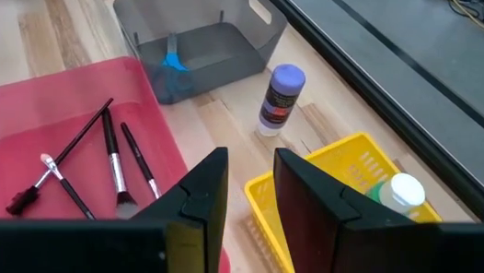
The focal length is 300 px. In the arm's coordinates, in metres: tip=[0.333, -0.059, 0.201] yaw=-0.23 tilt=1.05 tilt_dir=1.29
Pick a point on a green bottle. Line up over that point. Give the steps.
Green bottle: at (398, 192)
Going straight down, the gripper lands: below the image
Gap right in the image ≈ 0.139 m
Gap up in the image ≈ 0.044 m
Image right, in the arm's axes = (cos(yaw), sin(yaw)) = (cos(-0.23), sin(-0.23)) = (0.974, -0.228)
Image up, in the arm's axes = (-sin(yaw), cos(yaw)) = (0.228, 0.974)
Move = gap right × image right + gap up × image up = 0.139 × (0.974, -0.228) + 0.044 × (0.228, 0.974) = (0.145, 0.011) m
New position = tip + move = (0.333, -0.059) + (0.145, 0.011) = (0.478, -0.048) m
Distance to move = √(0.145² + 0.011²) = 0.145 m
Lined up already (within 0.02 m)? 0.145 ≥ 0.02, so no
